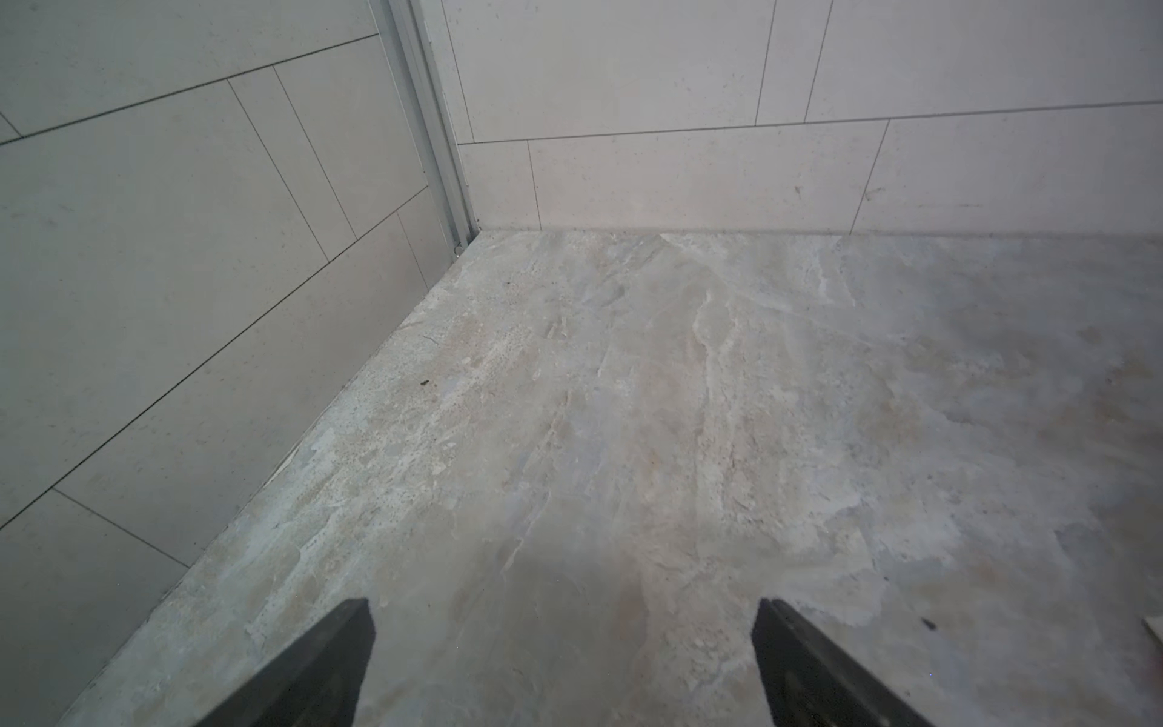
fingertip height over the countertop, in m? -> The drop is 0.084 m.
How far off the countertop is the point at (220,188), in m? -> Its height is 0.126 m.
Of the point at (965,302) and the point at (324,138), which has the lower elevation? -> It's the point at (965,302).
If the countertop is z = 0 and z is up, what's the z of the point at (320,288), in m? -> Its height is 0.048 m.
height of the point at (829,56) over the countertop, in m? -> Its height is 0.107 m.
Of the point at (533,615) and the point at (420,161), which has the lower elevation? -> The point at (533,615) is lower.
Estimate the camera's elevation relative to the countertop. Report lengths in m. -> It's 0.185 m up.
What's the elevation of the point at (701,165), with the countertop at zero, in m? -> It's 0.038 m up.
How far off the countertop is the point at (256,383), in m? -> It's 0.029 m up.
